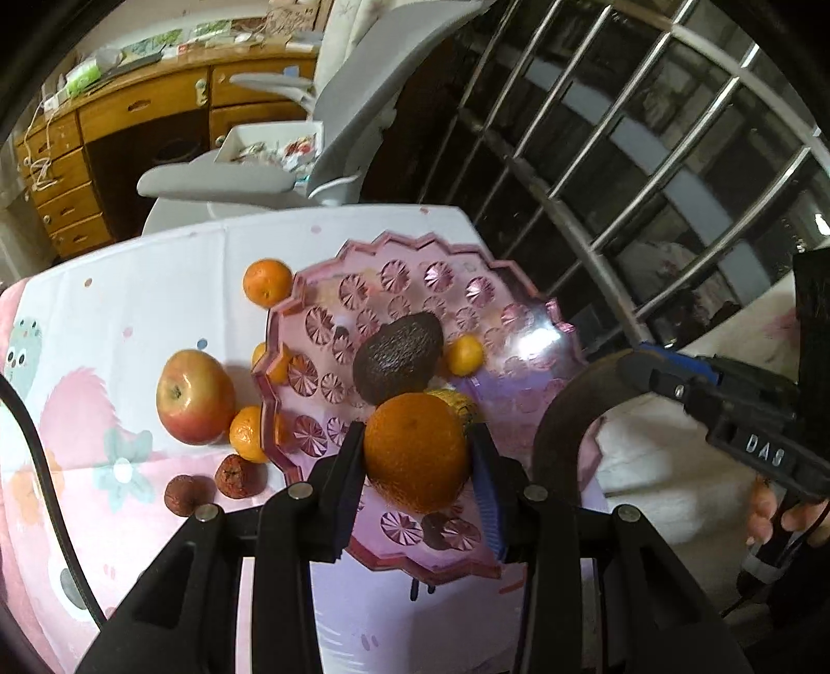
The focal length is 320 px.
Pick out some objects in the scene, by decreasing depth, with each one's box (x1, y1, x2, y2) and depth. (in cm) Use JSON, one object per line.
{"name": "white storage box", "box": [214, 121, 323, 162], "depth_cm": 63.3}
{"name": "dark avocado", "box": [353, 312, 444, 405], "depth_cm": 21.6}
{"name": "pink plastic fruit bowl", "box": [253, 232, 583, 585], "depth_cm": 21.1}
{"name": "red apple", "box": [156, 349, 236, 445], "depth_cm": 17.0}

